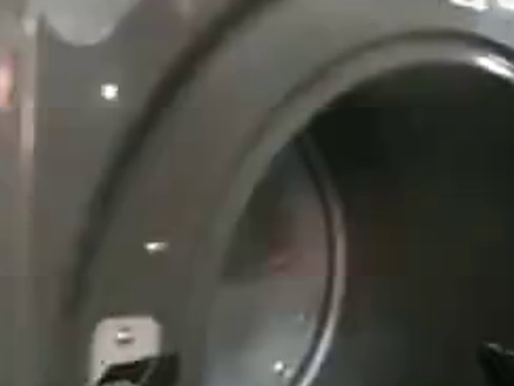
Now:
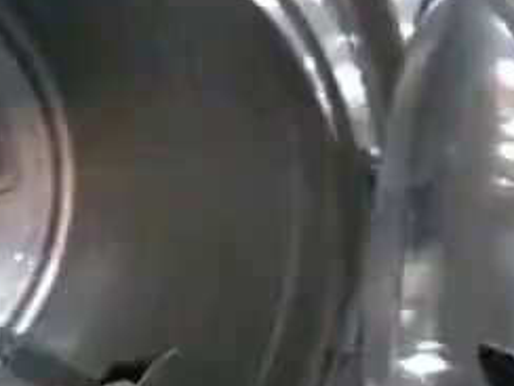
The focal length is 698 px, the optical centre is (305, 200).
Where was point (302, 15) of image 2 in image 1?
out of view
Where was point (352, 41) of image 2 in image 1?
out of view
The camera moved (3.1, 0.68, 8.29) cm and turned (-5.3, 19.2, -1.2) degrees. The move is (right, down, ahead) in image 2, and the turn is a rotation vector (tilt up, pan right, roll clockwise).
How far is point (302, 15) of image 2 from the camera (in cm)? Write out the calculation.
In image 1: out of view, so can't triangulate
Estimated depth: about 50.5 cm
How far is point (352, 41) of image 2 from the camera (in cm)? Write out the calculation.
In image 1: out of view, so can't triangulate
Estimated depth: about 53.9 cm
